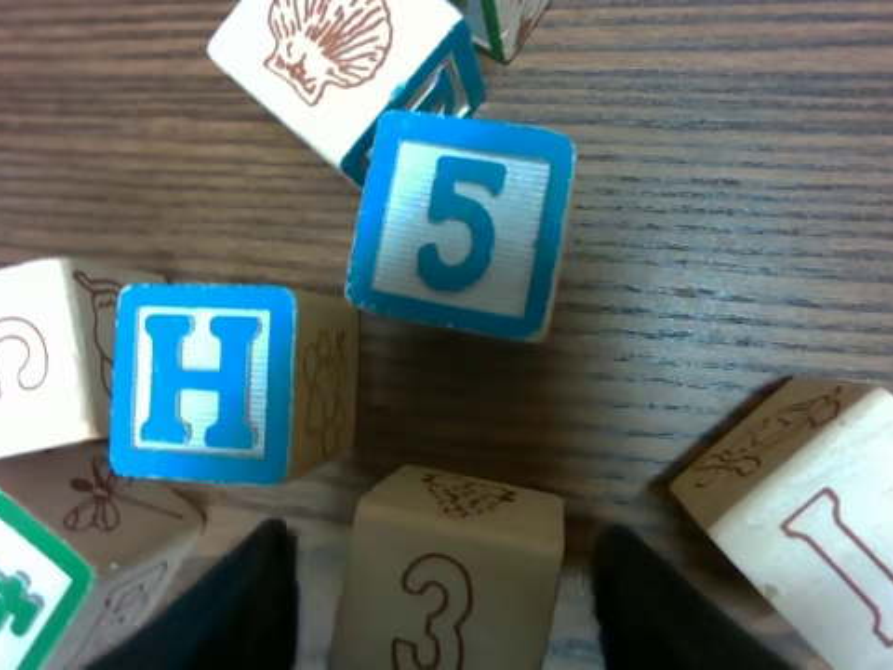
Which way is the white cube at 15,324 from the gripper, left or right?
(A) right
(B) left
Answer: B
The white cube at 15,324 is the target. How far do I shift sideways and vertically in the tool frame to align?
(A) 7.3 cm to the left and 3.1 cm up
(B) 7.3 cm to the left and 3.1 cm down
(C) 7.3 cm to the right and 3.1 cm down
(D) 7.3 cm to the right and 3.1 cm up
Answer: A
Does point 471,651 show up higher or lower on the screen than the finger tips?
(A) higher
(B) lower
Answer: B
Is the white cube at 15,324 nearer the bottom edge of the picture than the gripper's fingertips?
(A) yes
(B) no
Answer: B
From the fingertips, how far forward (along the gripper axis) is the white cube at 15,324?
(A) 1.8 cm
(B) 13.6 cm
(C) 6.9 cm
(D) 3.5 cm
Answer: A
